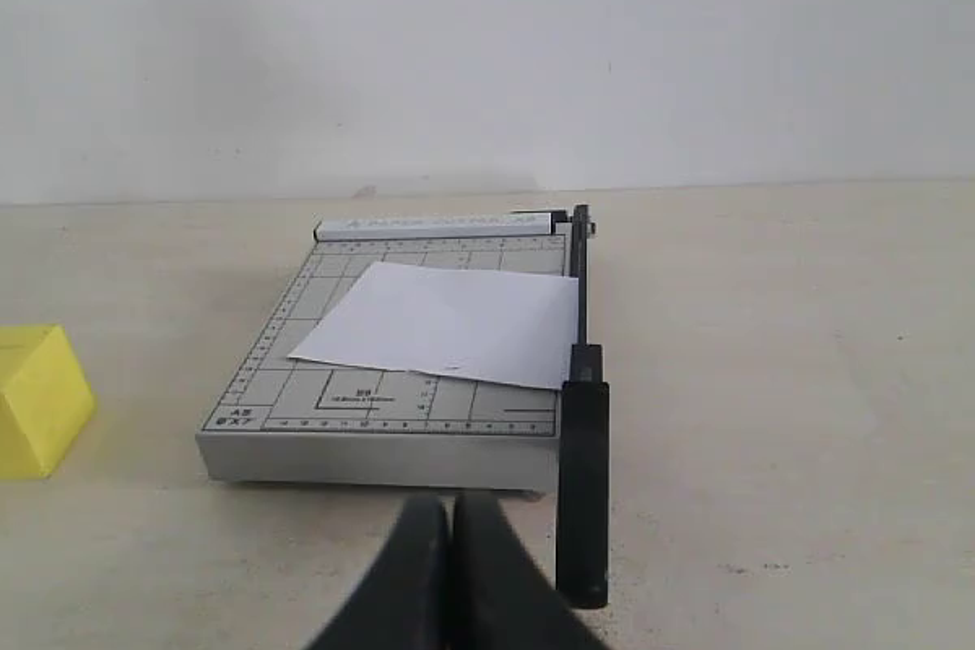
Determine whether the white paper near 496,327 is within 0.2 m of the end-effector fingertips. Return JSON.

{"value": false}

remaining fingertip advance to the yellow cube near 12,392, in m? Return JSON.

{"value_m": 0.277}

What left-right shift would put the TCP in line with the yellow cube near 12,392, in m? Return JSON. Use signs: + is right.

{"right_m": -0.221}

